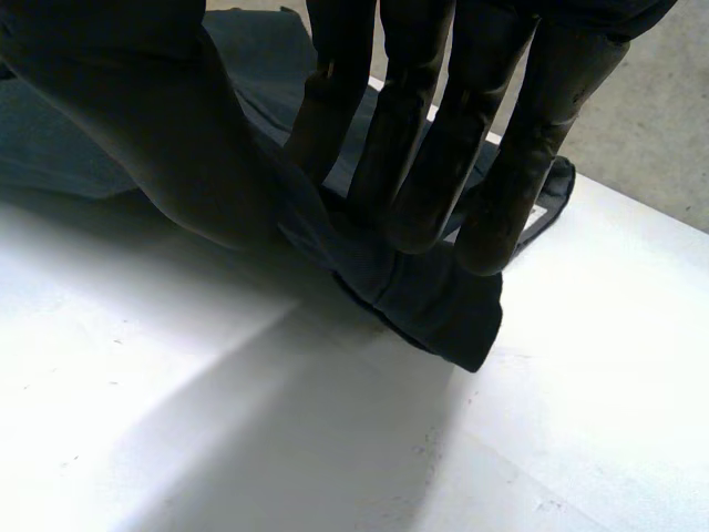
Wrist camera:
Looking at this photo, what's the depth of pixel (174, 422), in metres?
roughly 0.144 metres
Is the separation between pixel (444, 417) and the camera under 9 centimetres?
nope
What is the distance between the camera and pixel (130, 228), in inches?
roughly 8.4 inches
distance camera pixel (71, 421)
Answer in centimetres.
roughly 13.4 centimetres
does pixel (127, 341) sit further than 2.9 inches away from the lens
yep
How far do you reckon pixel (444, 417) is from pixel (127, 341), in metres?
roughly 0.129 metres
